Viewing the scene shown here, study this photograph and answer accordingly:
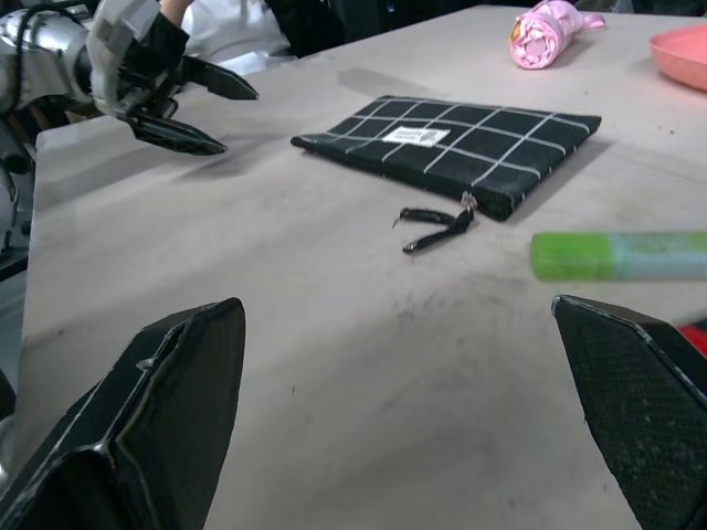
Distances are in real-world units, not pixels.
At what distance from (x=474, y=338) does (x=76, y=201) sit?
369 millimetres

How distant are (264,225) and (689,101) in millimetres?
361

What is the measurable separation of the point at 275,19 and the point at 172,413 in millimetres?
1112

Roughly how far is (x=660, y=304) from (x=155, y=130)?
0.380 meters

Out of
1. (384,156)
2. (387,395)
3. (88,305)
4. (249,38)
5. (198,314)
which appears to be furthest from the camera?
(249,38)

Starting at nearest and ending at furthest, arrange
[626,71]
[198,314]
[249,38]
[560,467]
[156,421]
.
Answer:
1. [156,421]
2. [198,314]
3. [560,467]
4. [626,71]
5. [249,38]

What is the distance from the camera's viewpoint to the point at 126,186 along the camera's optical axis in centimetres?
39.7

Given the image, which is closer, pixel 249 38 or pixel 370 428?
pixel 370 428

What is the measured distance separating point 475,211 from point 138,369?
0.803ft

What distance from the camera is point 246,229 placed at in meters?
0.302

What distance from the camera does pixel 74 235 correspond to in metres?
0.341

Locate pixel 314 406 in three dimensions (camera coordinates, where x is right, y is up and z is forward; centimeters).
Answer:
(-1.3, -5.7, 17.8)

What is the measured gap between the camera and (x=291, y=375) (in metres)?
0.193

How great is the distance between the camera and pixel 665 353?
67 mm

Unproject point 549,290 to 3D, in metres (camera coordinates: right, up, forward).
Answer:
(0.098, -0.012, 0.211)

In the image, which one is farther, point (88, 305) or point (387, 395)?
point (88, 305)

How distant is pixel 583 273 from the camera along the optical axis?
8.26 inches

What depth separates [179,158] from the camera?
42.8 centimetres

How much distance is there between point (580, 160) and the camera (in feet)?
1.007

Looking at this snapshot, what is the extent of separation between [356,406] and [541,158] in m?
0.204

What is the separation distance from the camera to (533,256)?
22.3cm

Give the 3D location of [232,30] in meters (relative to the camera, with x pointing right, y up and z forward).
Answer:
(-0.254, 0.523, 0.956)

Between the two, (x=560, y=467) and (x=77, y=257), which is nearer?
(x=560, y=467)
